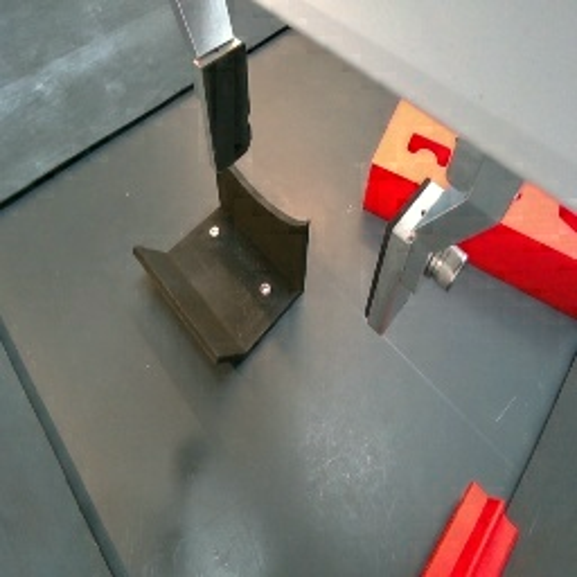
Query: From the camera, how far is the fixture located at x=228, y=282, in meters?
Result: 0.338 meters
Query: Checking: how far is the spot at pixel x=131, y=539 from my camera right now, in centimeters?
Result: 25.0 centimeters
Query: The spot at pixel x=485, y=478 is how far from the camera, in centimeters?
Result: 27.0 centimeters
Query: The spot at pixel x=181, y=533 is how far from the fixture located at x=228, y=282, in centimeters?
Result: 16.3 centimeters
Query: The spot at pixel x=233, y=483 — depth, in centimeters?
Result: 26.7 centimeters
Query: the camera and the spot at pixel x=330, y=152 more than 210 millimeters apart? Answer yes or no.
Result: yes
